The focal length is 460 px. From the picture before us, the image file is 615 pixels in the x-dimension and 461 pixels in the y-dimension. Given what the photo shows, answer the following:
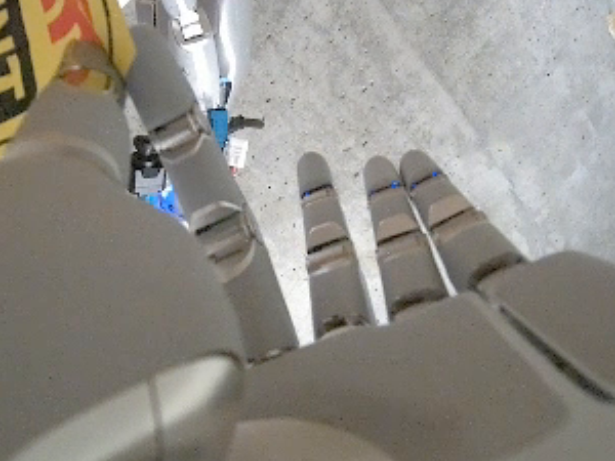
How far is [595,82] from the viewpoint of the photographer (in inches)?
38.04

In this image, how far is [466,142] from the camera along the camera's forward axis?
3.022 feet

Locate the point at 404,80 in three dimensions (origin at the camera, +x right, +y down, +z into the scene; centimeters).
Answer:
(17.6, -25.3, 84.4)

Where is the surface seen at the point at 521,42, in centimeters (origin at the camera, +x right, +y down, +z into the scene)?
(40.5, -33.1, 88.8)

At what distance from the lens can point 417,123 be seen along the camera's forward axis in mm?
878

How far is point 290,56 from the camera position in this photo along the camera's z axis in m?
0.773

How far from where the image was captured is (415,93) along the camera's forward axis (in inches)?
33.74

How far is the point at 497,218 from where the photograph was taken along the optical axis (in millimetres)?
1000

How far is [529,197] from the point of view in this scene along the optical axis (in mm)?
1009

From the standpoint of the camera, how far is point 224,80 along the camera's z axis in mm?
336

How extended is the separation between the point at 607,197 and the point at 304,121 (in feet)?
2.428

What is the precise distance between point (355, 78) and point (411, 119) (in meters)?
0.135

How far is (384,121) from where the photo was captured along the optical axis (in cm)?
85.8

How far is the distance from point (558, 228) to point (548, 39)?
1.252ft

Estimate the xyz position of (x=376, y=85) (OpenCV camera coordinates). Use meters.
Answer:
(0.122, -0.243, 0.831)
